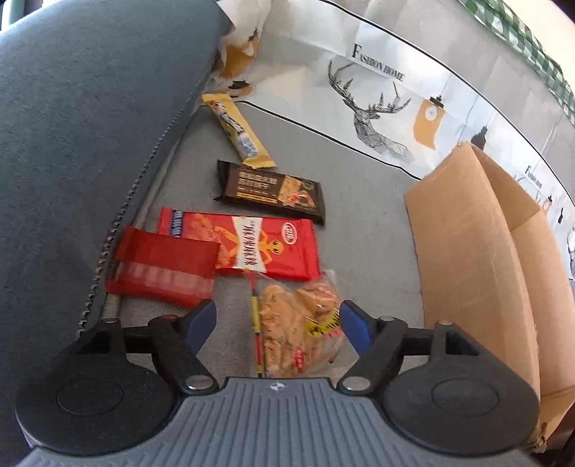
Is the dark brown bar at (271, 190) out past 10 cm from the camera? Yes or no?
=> yes
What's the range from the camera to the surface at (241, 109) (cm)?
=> around 31.5 cm
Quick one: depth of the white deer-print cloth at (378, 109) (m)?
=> around 0.453 m
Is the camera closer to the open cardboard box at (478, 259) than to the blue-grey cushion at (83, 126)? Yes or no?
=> no
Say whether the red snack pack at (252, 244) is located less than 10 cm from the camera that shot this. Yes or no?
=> no
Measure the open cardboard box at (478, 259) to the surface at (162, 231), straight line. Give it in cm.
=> around 29.4 cm
